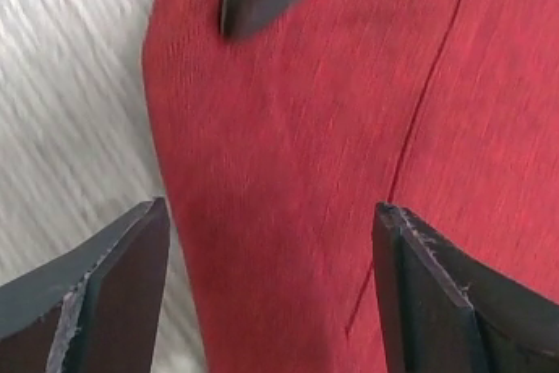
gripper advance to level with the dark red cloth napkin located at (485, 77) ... 0.097 meters.
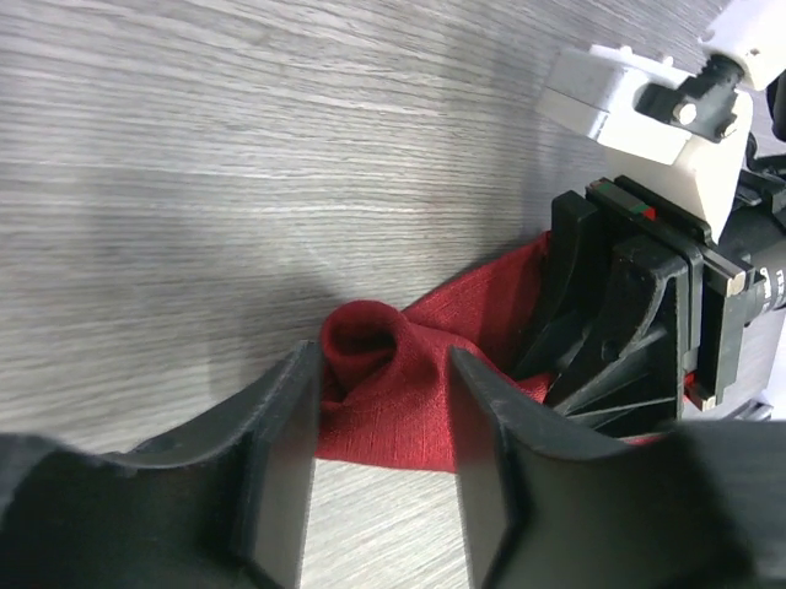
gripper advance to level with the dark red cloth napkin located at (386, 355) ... 0.012 meters.
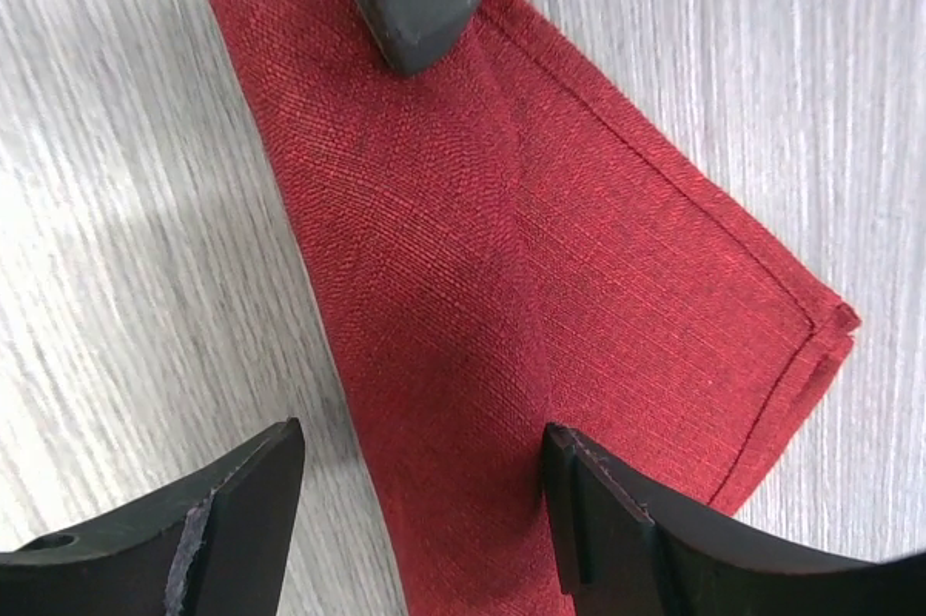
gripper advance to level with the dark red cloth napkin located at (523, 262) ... 0.033 meters.
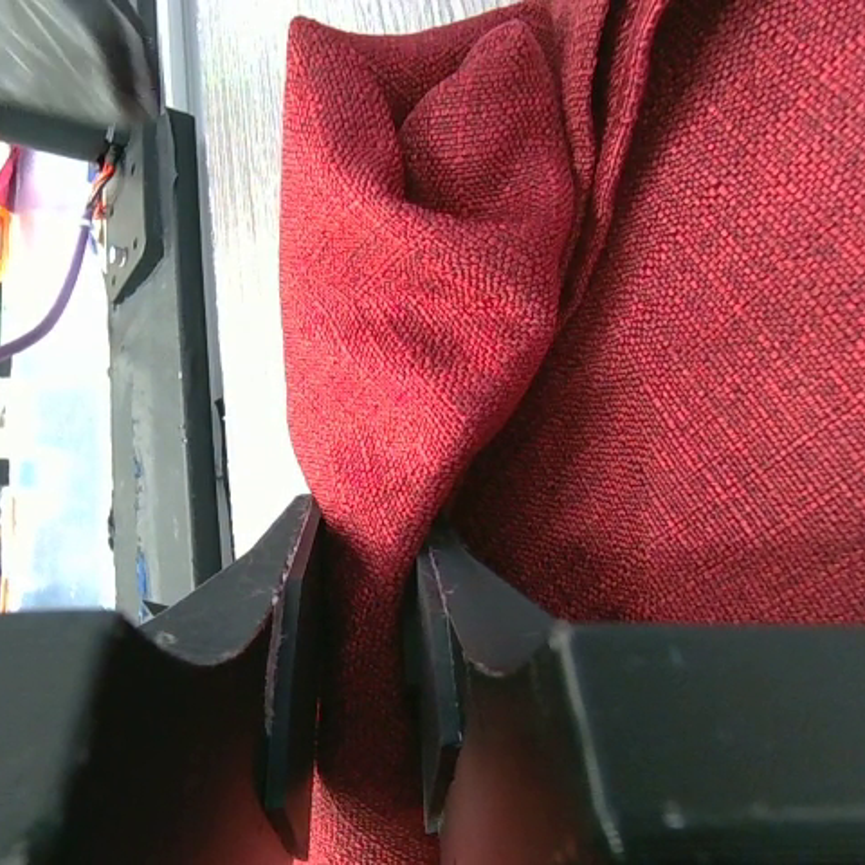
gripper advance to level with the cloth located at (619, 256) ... 0.010 meters.
